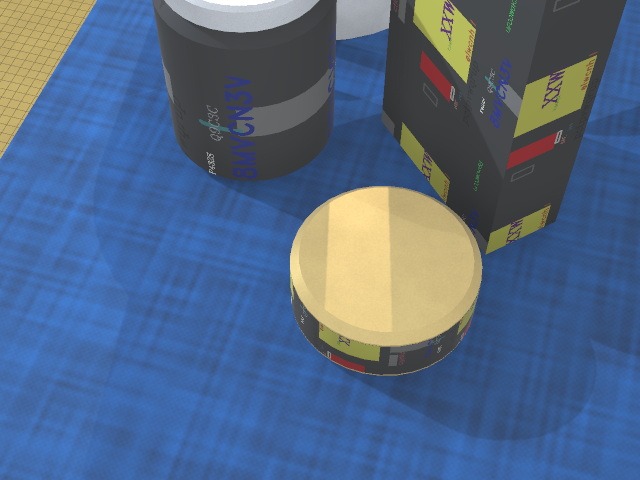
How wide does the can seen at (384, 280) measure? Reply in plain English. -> The width of the can seen at (384, 280) is 0.083 m.
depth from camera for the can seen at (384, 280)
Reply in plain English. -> The can seen at (384, 280) lies at roughly 0.447 m from the camera.
